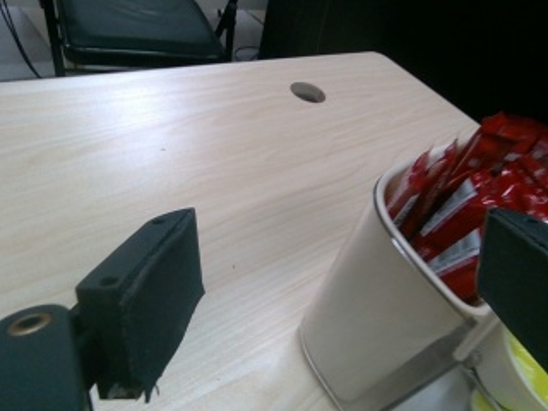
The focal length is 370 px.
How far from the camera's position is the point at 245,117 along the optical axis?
0.418 metres

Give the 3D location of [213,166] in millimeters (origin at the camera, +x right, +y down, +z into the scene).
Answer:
(-56, -36, 351)

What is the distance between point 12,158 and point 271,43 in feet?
4.569

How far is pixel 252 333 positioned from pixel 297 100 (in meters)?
0.317

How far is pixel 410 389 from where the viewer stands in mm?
165

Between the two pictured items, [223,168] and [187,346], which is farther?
[223,168]

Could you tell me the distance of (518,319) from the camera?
77 mm

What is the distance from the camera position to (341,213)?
351 millimetres

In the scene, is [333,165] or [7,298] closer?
[7,298]

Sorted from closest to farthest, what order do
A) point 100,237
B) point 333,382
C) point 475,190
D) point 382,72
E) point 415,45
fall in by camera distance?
point 475,190, point 333,382, point 100,237, point 382,72, point 415,45

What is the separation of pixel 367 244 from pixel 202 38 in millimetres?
1005

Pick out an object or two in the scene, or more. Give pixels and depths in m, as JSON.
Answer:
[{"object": "box", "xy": [369, 315], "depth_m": 0.174}]

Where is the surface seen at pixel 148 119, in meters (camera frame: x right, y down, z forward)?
(-0.123, -0.085, 0.376)

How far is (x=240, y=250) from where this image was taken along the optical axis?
29.4cm

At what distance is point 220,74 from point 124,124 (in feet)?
0.507

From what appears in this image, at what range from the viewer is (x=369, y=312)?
0.568ft

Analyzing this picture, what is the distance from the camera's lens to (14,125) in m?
0.329

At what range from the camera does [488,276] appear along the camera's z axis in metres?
0.086
